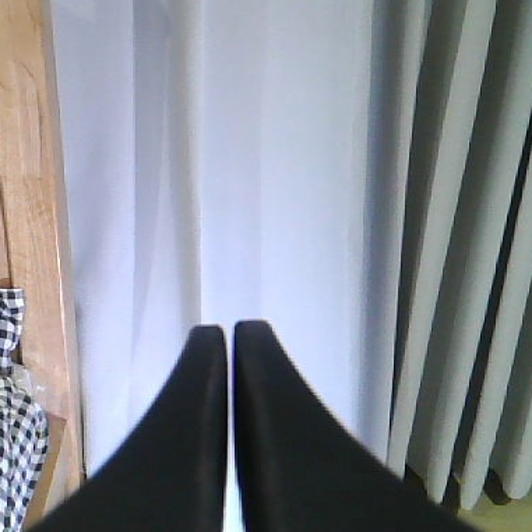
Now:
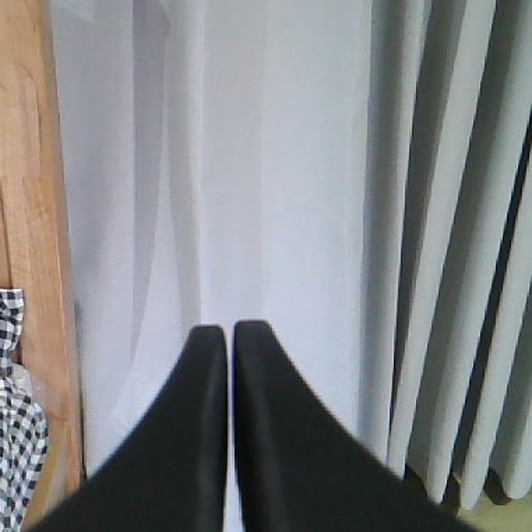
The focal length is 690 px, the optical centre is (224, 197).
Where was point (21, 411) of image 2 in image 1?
[21, 410]
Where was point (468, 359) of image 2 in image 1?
[468, 360]
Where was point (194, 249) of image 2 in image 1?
[195, 249]
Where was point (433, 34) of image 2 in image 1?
[434, 34]
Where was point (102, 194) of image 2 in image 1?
[102, 194]
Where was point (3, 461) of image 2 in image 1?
[3, 461]
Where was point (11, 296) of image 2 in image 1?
[12, 296]
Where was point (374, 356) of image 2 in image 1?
[374, 357]
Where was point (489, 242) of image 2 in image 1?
[489, 242]
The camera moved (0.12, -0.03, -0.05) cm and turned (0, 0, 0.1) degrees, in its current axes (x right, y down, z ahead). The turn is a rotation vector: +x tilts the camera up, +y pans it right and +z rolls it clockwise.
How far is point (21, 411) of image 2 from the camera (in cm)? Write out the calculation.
Match in image 1: (21, 410)
Lens distortion: small
Without the rotation = (21, 410) rotated by (0, 0, -0.1) degrees = (21, 410)
Disparity in y = 410 - 411 = -1 px, too small to triangulate
Depth ~ 79.9 cm
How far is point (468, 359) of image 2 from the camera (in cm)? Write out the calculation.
Match in image 1: (468, 360)
Lens distortion: small
Without the rotation = (468, 360) rotated by (0, 0, -0.1) degrees = (468, 360)
Disparity in y = 360 - 359 = 1 px, too small to triangulate
Depth ~ 115.6 cm
